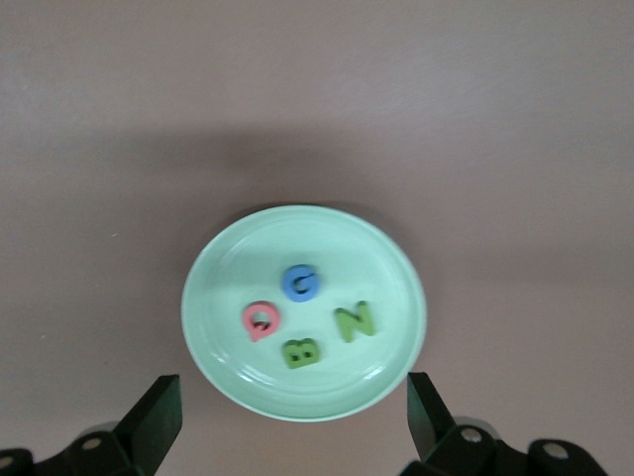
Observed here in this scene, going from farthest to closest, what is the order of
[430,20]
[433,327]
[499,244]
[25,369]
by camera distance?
[25,369], [433,327], [499,244], [430,20]

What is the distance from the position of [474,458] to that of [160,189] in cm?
29.1

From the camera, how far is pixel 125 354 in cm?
35.9

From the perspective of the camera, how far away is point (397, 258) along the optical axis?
29.9cm

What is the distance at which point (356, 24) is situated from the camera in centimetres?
27.2

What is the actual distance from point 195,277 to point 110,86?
160mm

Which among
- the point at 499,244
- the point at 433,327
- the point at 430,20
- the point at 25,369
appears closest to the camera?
the point at 430,20

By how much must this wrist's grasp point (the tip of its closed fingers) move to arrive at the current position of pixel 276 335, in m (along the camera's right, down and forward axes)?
(-0.027, 0.026, 0.180)

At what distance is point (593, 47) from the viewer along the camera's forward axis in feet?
0.889

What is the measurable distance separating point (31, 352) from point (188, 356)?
0.153m

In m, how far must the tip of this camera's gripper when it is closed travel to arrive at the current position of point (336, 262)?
0.163

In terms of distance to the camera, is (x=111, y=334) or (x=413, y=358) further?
(x=111, y=334)

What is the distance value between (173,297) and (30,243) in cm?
13.1

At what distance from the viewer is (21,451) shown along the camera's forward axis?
0.100 metres

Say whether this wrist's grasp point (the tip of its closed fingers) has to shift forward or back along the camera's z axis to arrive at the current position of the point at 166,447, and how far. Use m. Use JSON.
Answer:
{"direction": "back", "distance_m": 0.029}

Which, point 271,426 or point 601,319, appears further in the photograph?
point 271,426

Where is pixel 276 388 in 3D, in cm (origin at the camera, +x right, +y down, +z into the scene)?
(-3.9, 13.6, 35.0)

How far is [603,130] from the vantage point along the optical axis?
11.29 inches

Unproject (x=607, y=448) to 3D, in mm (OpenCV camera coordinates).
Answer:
(280, 203, 370)

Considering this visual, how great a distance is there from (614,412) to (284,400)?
310mm

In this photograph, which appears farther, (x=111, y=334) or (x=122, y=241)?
(x=111, y=334)

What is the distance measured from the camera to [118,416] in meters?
0.381

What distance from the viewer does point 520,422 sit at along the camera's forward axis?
1.199 feet

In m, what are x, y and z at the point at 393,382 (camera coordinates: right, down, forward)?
(0.064, 0.122, 0.328)

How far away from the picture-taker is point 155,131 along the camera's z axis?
0.299m

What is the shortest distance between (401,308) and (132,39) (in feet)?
0.973

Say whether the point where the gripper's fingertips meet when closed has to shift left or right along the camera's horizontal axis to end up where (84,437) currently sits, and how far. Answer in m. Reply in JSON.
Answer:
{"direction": "left", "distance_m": 0.053}
